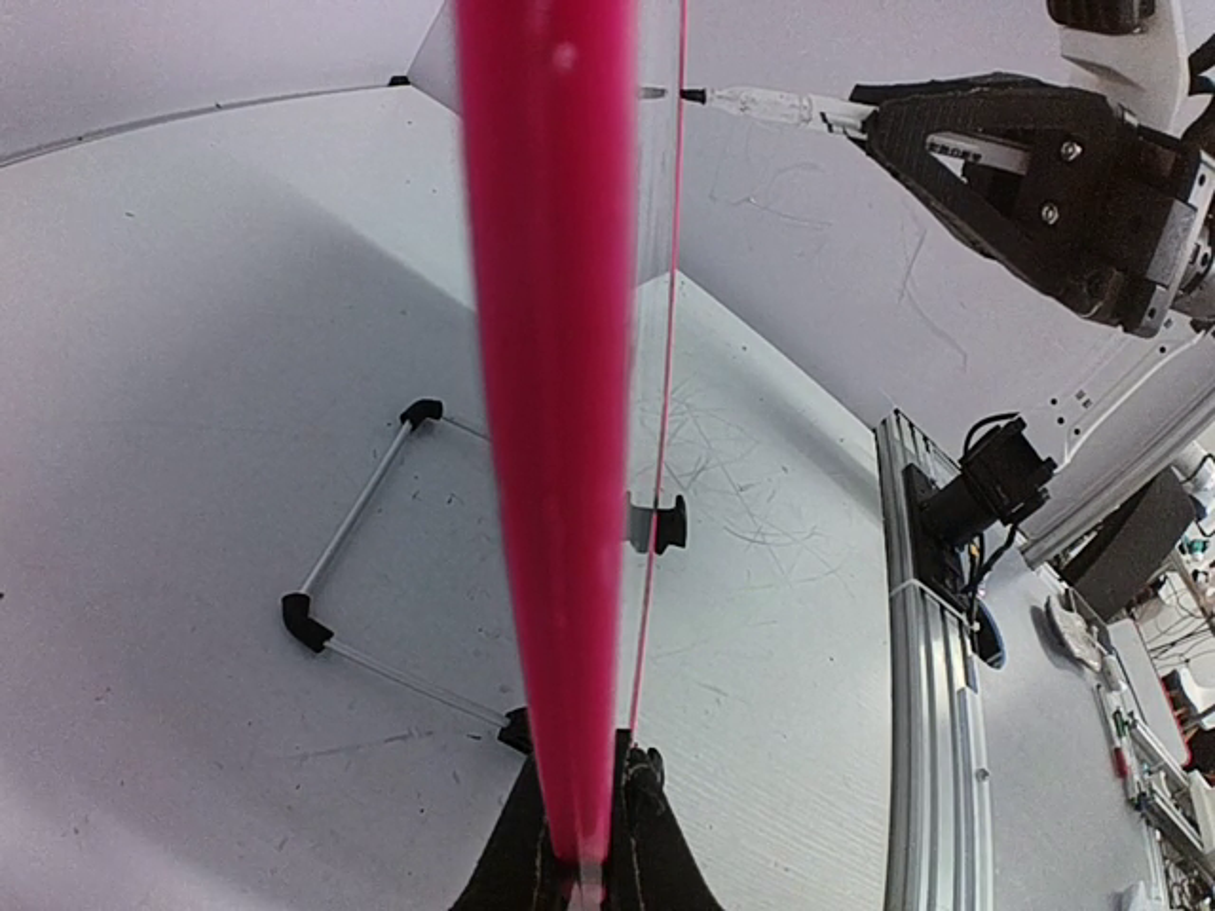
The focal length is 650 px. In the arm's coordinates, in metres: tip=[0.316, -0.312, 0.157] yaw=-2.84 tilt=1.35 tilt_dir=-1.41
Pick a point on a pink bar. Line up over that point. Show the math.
Pink bar: at (545, 65)
Where the gripper would land: (369, 885)
Error right in the image ≈ -0.050 m (measured in the arm's xy plane; from this camera angle, the point appears right of the landing spot)
Error up in the image ≈ -0.005 m (measured in the arm's xy plane; from this camera angle, the point appears above the landing spot)
Image right, in the arm's axes = (cos(yaw), sin(yaw)) = (cos(-2.84), sin(-2.84)) = (-0.955, -0.297)
Image up, in the arm's axes = (-sin(yaw), cos(yaw)) = (0.297, -0.955)
Move = error right · image right + error up · image up = -0.050 · (-0.955, -0.297) + (-0.005) · (0.297, -0.955) = (0.046, 0.020) m
New position = tip + move = (0.316, -0.312) + (0.046, 0.020) = (0.362, -0.292) m
Length of the move = √(0.046² + 0.020²) = 0.050 m
Lined up to begin with (within 0.02 m)? 0.050 ≥ 0.02, so no
